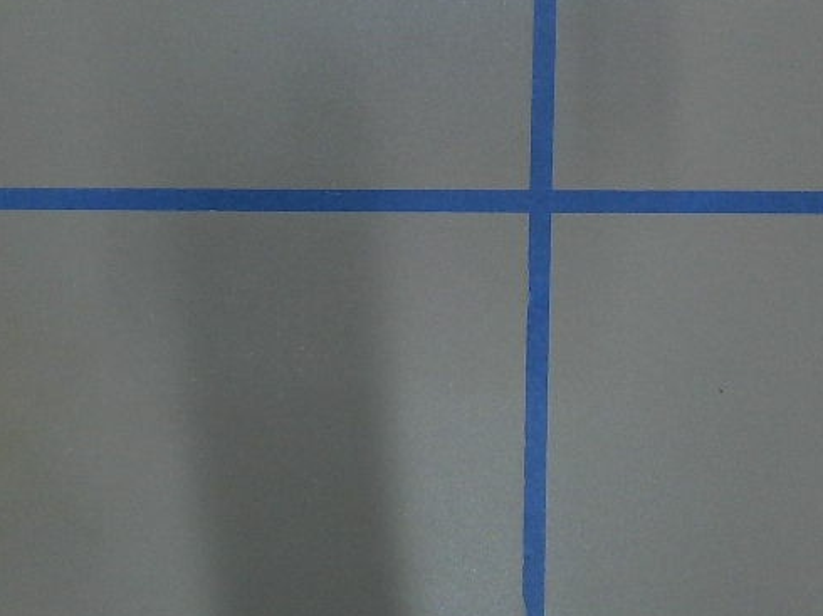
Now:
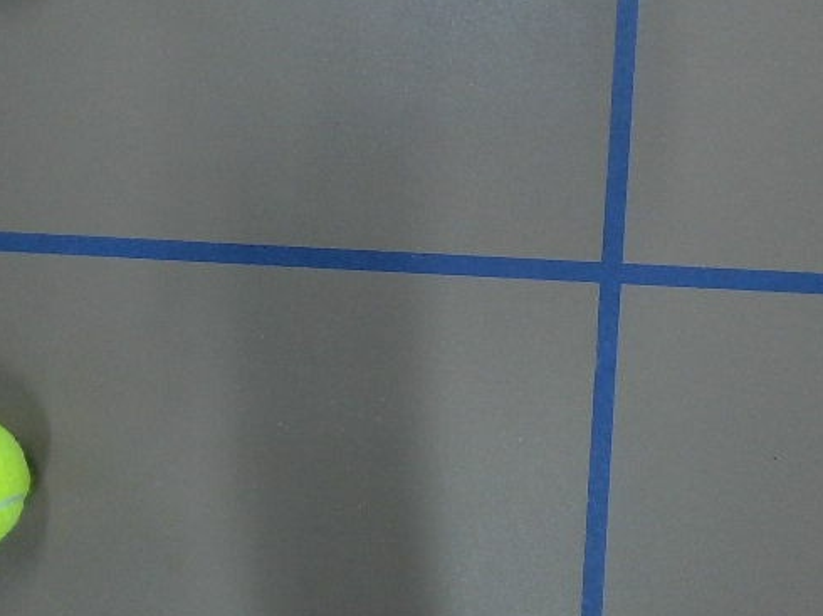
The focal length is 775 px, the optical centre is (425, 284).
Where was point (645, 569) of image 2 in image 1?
[589, 513]
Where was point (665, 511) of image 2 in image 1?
[608, 451]
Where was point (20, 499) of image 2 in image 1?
out of view
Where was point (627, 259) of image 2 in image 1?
[556, 185]
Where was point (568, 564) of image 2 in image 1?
[508, 512]
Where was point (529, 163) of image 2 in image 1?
[448, 86]
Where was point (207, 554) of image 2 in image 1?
[125, 522]
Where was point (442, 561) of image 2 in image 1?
[375, 516]
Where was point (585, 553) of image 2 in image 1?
[525, 499]
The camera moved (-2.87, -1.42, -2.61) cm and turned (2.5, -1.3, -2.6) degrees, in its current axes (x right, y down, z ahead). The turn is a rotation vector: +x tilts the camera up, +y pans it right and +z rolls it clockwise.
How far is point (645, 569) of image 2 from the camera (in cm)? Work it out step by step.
Same point in image 1: (589, 513)
Lens distortion: small
With the camera's turn undone = (589, 513) rotated by (-2.5, 1.3, 2.6) degrees = (598, 559)
Shift in x = 598 - 645 = -47 px
Pixels from centre = 598 - 425 = 173 px
Depth = (focal length * move right - pixels from centre * move ahead) / shift = (775 * (-2.87) - 173 * (-2.61)) / (-47) = (-2224.25 - (-451.53)) / (-47) = -1772.72 / (-47) = 37.7 cm
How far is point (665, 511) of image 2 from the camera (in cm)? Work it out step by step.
Same point in image 1: (608, 451)
Lens distortion: small
With the camera's turn undone = (608, 451) rotated by (-2.5, 1.3, 2.6) degrees = (620, 496)
Shift in x = 620 - 665 = -45 px
Pixels from centre = 620 - 425 = 195 px
Depth = (focal length * move right - pixels from centre * move ahead) / shift = (775 * (-2.87) - 195 * (-2.61)) / (-45) = (-2224.25 - (-508.95)) / (-45) = -1715.3 / (-45) = 38.1 cm
